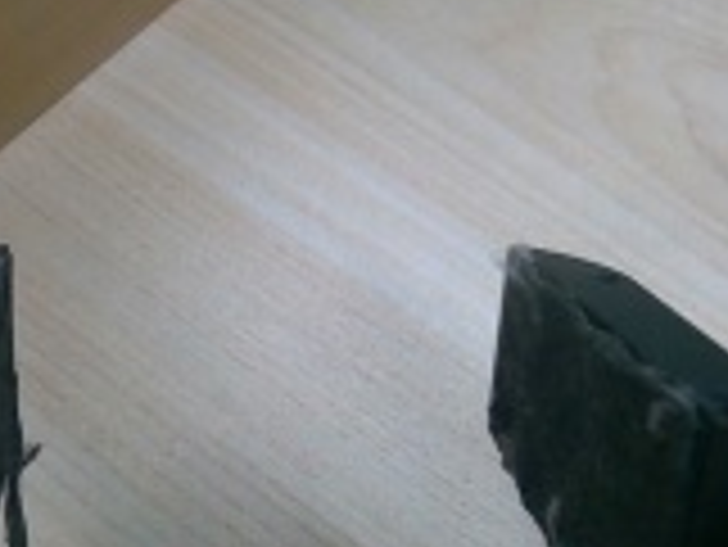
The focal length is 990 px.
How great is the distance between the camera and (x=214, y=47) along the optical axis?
6.57 inches

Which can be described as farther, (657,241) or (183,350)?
(657,241)

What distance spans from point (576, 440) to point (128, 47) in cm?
11.0

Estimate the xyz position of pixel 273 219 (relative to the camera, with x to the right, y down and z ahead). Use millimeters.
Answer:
(-14, -8, 152)

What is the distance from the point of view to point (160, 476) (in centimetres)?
12.9

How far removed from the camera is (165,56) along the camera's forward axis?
164 millimetres

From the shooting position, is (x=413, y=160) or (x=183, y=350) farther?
(x=413, y=160)

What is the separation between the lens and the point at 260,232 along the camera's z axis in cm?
15.0

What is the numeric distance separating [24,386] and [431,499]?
5.7 centimetres

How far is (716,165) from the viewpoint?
172mm

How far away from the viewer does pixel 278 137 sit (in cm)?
16.0

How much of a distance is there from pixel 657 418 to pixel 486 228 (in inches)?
3.33

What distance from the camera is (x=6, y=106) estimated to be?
0.144m

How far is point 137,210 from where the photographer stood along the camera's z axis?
149 mm

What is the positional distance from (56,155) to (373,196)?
1.99 inches

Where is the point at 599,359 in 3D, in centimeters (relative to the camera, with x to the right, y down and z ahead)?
(1.8, 0.7, 8.2)

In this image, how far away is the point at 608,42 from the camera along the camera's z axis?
0.597ft

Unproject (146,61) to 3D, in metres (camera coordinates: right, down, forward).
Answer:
(-0.037, -0.036, 0.163)

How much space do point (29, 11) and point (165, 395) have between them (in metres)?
0.059

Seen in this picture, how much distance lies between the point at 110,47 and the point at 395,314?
0.065 meters
